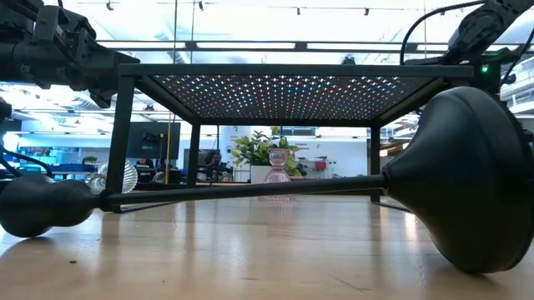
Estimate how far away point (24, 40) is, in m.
0.40
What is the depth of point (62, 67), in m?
0.38
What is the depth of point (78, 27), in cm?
40.4
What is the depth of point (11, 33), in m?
0.38
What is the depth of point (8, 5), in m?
0.37
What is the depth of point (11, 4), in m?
0.38
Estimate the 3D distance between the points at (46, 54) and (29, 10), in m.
0.14
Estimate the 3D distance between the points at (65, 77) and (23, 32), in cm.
10.3
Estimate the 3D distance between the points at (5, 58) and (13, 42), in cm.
2.7
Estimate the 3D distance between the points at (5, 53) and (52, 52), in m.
0.11
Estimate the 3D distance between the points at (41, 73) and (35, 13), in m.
0.11
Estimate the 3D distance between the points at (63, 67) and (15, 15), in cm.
9.9
